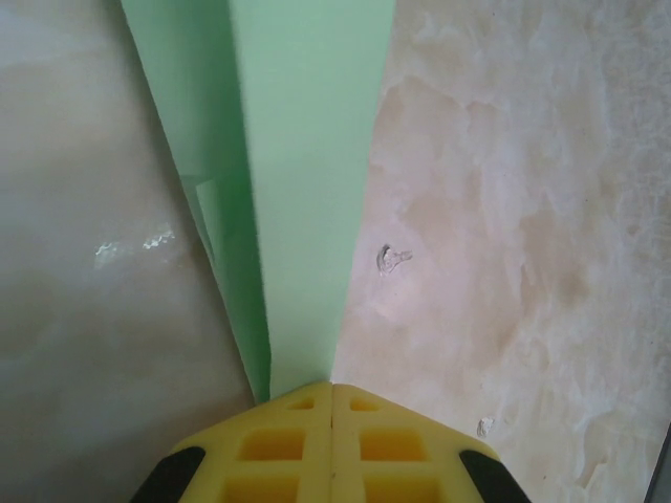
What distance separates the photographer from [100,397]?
0.070 meters

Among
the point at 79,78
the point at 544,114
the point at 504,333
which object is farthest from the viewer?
the point at 544,114

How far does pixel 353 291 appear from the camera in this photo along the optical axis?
105mm

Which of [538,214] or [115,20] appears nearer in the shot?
[115,20]

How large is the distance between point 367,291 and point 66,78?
0.078 metres

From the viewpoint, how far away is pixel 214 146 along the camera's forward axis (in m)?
0.077

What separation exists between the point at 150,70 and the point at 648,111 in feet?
1.036

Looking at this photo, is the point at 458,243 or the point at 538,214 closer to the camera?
the point at 458,243

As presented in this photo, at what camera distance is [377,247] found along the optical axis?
4.37 inches

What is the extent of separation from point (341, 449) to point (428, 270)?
0.071 m

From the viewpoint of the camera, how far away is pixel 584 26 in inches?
8.11

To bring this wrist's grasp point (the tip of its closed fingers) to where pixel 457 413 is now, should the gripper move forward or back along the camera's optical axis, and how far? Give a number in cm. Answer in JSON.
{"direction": "forward", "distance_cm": 3.6}

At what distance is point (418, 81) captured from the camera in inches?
4.88

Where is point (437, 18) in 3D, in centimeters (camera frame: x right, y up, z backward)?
(3.5, 7.6, -13.1)

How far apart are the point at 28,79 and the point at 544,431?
0.196 metres

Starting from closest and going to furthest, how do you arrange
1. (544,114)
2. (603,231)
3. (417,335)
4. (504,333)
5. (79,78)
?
(79,78)
(417,335)
(504,333)
(544,114)
(603,231)

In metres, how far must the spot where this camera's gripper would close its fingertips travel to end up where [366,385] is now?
0.016

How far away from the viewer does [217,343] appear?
0.083 meters

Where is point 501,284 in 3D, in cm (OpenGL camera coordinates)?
(6.3, -1.1, -14.9)

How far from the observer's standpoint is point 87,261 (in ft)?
0.227

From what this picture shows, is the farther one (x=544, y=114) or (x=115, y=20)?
(x=544, y=114)

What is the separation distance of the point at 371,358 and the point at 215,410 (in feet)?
0.141

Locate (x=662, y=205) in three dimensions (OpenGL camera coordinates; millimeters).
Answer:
(228, 34, -279)

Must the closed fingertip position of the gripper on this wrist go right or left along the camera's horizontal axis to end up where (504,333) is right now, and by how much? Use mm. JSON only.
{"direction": "right", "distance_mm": 63}

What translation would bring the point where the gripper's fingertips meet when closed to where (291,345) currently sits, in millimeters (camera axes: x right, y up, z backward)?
(-9, 15, 6)

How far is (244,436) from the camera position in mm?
68

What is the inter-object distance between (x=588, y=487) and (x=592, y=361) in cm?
5.8
